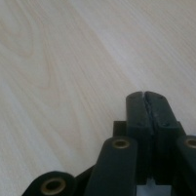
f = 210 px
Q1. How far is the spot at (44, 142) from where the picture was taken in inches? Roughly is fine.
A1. 5

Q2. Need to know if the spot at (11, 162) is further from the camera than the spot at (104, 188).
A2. Yes.

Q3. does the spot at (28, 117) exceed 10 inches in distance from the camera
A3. No.

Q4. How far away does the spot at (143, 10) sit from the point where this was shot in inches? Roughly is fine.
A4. 6

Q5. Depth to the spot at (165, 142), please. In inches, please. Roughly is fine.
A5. 3

